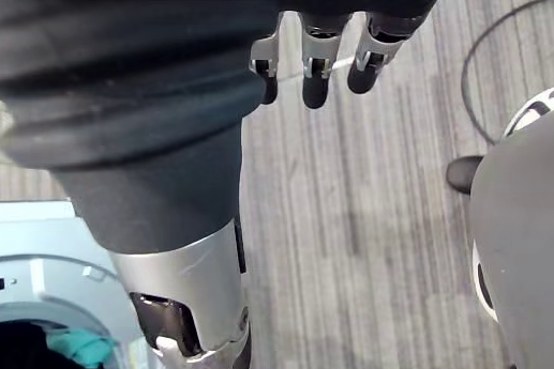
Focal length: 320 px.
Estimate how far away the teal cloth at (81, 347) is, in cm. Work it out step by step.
Real size ≈ 10.3 cm
Opposite edges: (46, 334), (109, 358)
Size in pixels = √((109 - 46)² + (358 - 334)²) = 67 px
Distance from the camera = focal length · real size / size in pixels = 320 · 10.3 / 67 = 49.2 cm
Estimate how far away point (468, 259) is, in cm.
57.2
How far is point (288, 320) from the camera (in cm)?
73.9
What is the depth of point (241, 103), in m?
0.064
